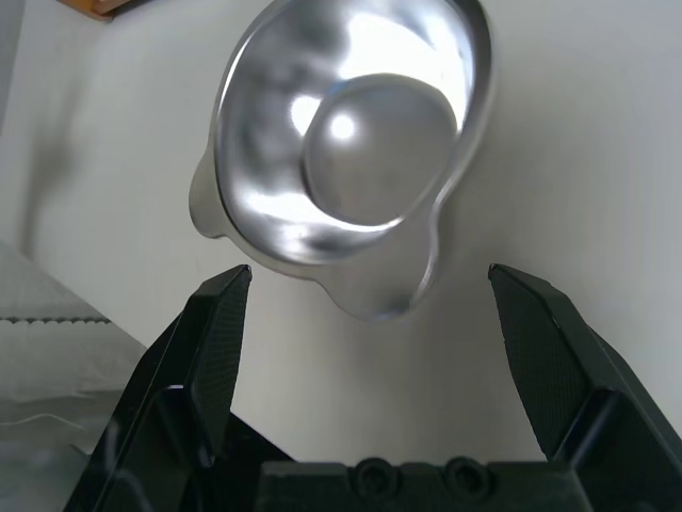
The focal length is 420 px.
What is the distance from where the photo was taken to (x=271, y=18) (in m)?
0.182

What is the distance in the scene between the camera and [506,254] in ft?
0.476

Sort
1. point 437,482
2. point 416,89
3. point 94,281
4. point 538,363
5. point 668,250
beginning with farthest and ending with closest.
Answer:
1. point 94,281
2. point 416,89
3. point 668,250
4. point 538,363
5. point 437,482

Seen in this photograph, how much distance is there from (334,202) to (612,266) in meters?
0.111

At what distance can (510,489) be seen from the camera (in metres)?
0.060

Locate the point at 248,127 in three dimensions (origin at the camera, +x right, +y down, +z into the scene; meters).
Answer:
(-0.041, -0.060, 0.197)

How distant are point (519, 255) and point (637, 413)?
0.281ft

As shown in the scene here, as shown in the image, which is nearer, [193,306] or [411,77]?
[193,306]

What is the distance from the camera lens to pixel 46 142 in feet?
1.579

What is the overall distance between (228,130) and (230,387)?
13.8 cm

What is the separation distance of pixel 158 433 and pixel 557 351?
70 millimetres

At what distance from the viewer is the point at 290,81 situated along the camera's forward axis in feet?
0.645

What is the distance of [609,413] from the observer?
0.068 m

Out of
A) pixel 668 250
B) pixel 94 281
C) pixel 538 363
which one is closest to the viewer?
pixel 538 363

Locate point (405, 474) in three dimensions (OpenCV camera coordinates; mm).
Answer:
(10, 33, 63)

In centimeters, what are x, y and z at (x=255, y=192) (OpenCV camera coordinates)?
(-3.7, -2.9, 19.4)

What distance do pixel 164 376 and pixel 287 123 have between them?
0.158 m

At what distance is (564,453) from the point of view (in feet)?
0.241

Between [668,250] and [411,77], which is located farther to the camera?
[411,77]

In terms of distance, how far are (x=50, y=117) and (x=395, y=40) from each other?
477 millimetres

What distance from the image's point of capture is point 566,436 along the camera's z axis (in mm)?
73

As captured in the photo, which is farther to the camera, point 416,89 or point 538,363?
point 416,89

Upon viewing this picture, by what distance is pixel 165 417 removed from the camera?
0.221ft
